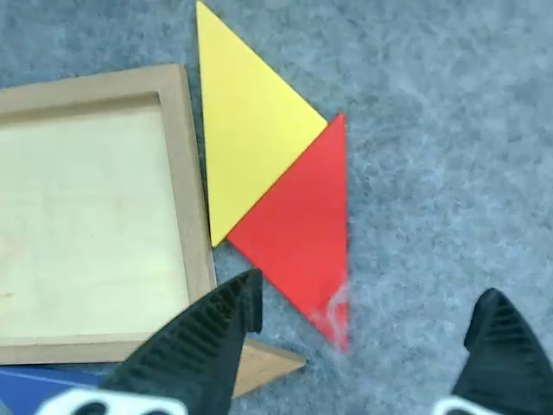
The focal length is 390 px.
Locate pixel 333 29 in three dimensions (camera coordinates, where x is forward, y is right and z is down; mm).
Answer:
(154, 18, -70)

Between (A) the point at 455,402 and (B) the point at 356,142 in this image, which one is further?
(B) the point at 356,142

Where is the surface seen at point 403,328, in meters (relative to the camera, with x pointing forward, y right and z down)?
(0.163, 0.049, 0.050)

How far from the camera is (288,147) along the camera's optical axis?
15.5cm

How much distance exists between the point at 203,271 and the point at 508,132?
0.133 m

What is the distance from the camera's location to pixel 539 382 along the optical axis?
0.080m

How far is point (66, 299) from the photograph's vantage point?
0.180 metres

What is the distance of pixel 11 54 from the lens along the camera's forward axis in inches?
6.78

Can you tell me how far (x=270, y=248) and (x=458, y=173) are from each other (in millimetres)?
81

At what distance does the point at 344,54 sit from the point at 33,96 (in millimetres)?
132

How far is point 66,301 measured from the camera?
180 mm

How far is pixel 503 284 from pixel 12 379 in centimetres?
22.2

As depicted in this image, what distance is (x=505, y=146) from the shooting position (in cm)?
15.1

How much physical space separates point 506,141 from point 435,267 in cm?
5.6

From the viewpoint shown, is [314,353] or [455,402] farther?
[314,353]

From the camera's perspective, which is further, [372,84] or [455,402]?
[372,84]

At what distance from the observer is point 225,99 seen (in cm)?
15.5

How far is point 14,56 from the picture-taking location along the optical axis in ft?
0.565

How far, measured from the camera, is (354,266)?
0.535ft

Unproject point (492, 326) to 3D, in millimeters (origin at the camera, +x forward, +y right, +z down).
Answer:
(96, 50, 29)

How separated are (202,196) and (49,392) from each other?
0.117 meters
